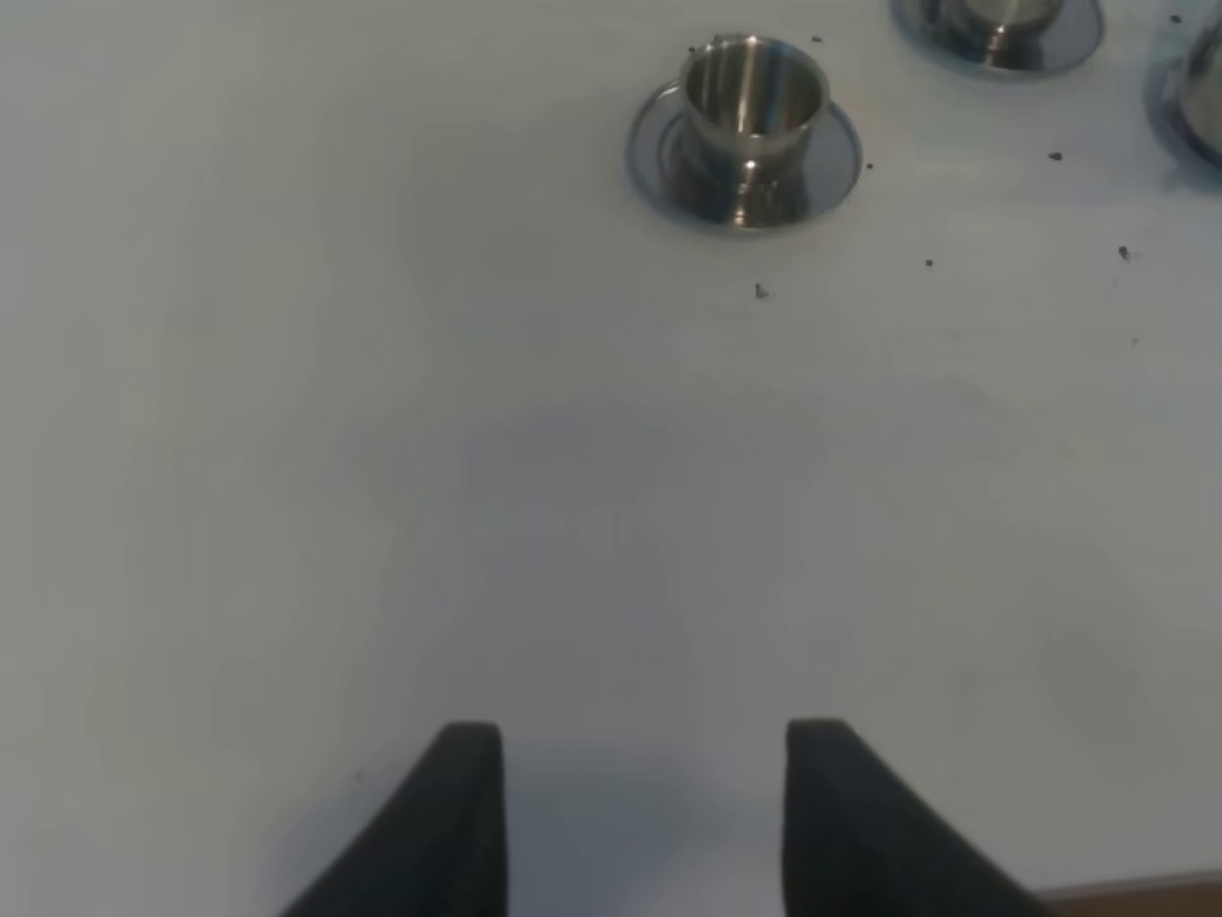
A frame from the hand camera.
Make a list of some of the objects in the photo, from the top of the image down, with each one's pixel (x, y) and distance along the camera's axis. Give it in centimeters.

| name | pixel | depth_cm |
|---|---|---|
| metal saucer | [1072, 37] | 55.8 |
| stainless steel cup | [753, 104] | 50.2 |
| metal saucer | [831, 165] | 50.6 |

